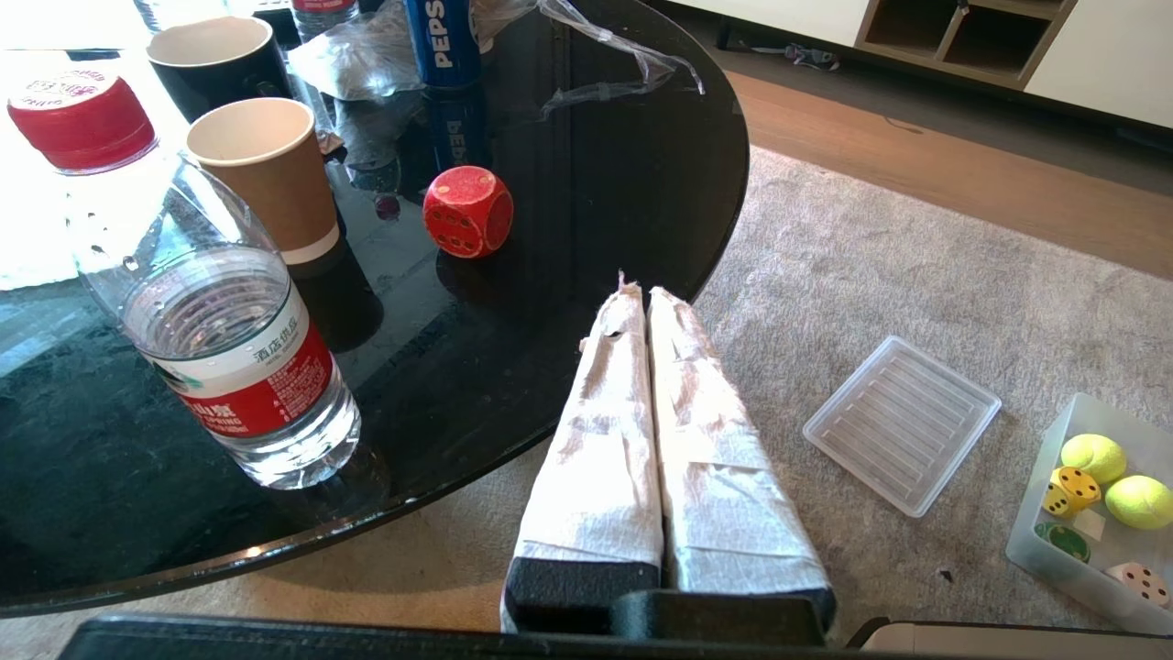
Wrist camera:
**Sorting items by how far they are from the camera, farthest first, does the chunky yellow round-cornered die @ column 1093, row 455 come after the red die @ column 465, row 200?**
no

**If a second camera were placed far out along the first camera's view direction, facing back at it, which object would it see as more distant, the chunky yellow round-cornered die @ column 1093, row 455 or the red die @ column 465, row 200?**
the red die

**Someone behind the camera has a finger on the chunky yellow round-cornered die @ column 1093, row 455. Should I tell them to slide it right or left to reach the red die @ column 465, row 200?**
left

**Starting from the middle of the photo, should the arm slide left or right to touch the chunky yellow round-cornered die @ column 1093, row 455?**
right

